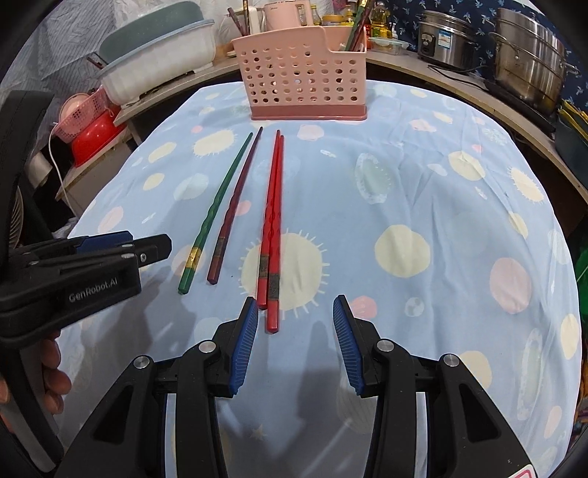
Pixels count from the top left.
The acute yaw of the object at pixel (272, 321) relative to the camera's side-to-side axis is 88°.
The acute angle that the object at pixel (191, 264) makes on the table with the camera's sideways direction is 68°.
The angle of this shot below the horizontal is 53°.
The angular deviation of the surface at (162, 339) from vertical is 90°.
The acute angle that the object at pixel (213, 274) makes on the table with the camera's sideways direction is 75°.
